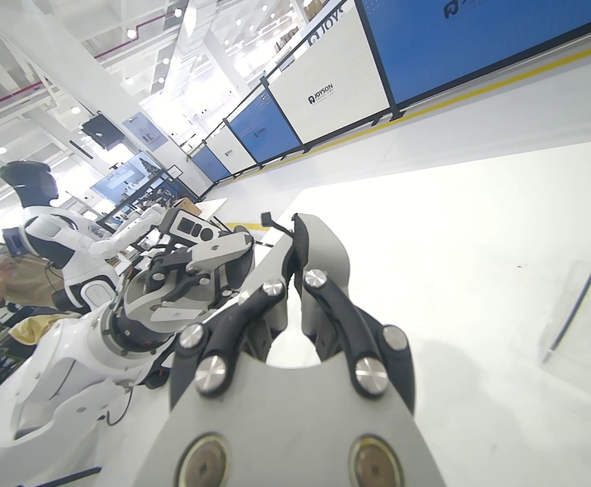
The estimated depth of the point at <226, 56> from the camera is 433cm.
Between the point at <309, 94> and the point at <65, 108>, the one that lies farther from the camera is the point at <65, 108>.
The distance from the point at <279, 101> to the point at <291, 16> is 260cm.
